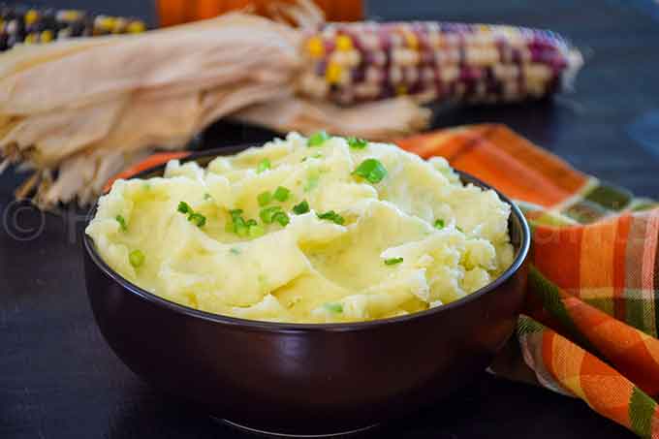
* **width across the brown bowl (mm):** 131
* **the dark bowl rim longest dimension (mm):** 142
* **the corn cob seen at (435, 63) estimated length (mm):** 160
